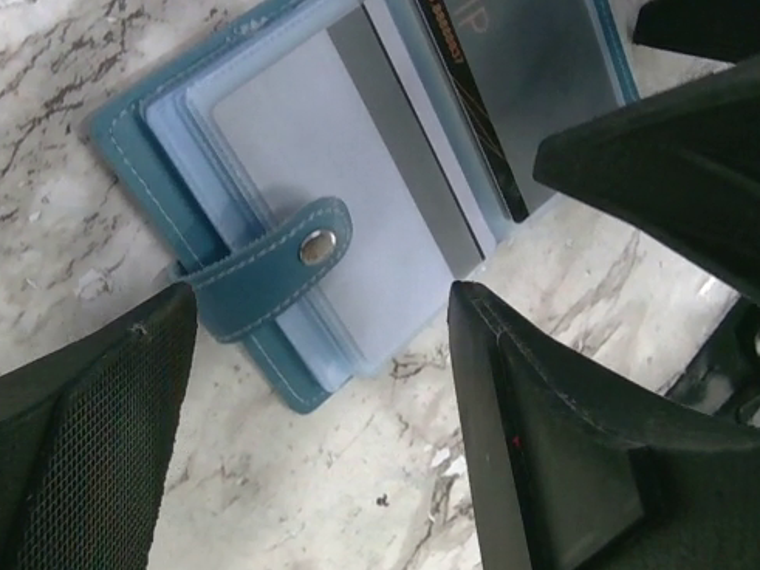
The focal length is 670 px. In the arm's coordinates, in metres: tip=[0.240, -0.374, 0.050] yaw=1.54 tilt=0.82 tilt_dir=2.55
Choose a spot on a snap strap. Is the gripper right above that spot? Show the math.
Snap strap: pixel (288, 267)
Going straight down, the gripper lands at: (297, 281)
Gap right in the image: about -0.002 m
Gap up in the image: about 0.003 m
Image right, in the arm's axes = (cos(yaw), sin(yaw)) = (cos(1.54), sin(1.54)) = (0.031, 1.000)
Image up, in the arm's axes = (-sin(yaw), cos(yaw)) = (-1.000, 0.031)
Move = gap right * image right + gap up * image up = -0.002 * (0.031, 1.000) + 0.003 * (-1.000, 0.031) = (-0.003, -0.002) m
New position = tip + move = (0.240, -0.374) + (-0.003, -0.002) = (0.237, -0.376) m
Length of the move = sqrt((-0.003)^2 + (-0.002)^2) = 0.004 m
Lined up (within 0.02 m)? 0.004 < 0.02, so yes
